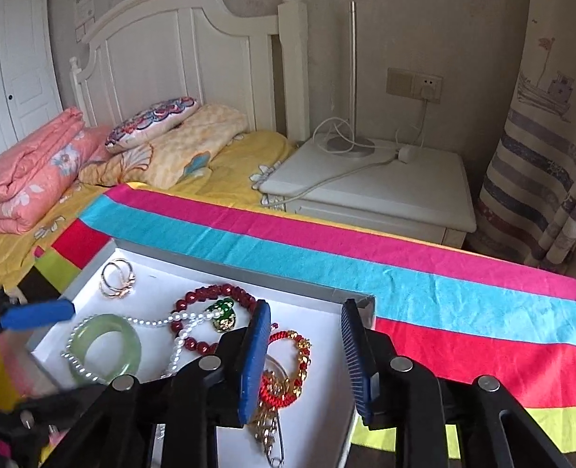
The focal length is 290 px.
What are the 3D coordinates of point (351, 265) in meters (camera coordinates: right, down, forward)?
(0.063, 0.031, 0.280)

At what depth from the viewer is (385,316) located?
9.03 inches

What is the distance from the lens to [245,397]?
0.069 m

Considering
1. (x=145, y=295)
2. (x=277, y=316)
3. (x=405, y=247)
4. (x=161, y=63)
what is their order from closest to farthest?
(x=277, y=316) → (x=145, y=295) → (x=405, y=247) → (x=161, y=63)

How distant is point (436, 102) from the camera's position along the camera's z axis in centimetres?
74.9

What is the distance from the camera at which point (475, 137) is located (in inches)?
29.58

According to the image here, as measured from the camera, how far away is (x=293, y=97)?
35.04 inches

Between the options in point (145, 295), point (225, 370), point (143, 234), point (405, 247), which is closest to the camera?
point (225, 370)

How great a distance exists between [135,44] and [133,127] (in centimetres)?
58.0

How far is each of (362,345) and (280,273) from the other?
198mm

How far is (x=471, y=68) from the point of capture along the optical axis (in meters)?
0.633

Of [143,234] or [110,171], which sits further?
[110,171]

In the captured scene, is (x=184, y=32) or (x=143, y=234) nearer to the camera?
(x=143, y=234)

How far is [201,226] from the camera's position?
34.9 centimetres

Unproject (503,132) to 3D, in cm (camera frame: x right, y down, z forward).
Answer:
(50.2, -24.4, 51.3)

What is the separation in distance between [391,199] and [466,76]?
0.499m

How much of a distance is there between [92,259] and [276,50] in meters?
0.872

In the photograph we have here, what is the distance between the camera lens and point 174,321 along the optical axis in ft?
0.747

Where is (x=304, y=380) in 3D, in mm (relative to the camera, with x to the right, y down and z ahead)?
(11, 106, 191)

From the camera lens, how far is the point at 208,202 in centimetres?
39.1

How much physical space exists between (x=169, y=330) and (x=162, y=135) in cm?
79.2

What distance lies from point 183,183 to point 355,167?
0.489 m

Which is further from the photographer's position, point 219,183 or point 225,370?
point 219,183
